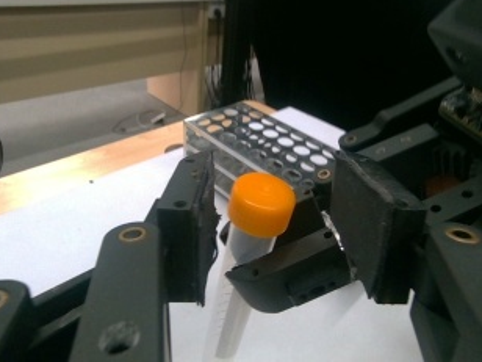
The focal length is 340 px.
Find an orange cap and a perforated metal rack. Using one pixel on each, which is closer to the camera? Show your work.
Orange cap: at (260, 202), depth ≈ 11.1 cm
Perforated metal rack: at (257, 144), depth ≈ 37.8 cm
Depths: 11.1 < 37.8
Closer to the camera: orange cap
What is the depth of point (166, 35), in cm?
162.6
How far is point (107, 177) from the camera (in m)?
0.42
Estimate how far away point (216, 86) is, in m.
1.96
